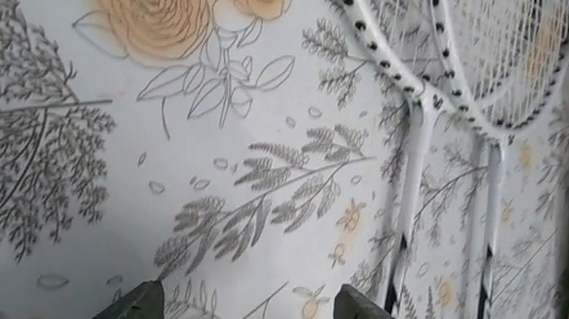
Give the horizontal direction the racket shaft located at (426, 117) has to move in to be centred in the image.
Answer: left
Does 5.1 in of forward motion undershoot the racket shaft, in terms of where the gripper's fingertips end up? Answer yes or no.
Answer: no
